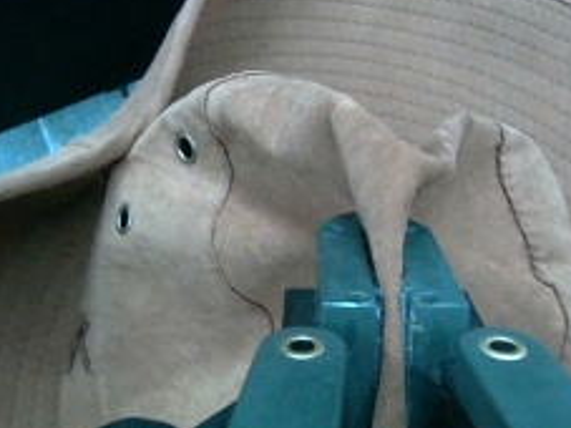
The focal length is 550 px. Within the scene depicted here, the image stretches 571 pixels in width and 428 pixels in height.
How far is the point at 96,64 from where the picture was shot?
4.198ft

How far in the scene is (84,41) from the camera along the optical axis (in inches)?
48.10

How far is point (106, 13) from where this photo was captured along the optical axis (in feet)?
3.95

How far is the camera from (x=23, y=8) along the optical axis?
110.4cm

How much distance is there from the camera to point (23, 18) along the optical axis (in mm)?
1117

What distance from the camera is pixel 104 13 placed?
1.20m

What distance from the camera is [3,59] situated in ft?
3.79
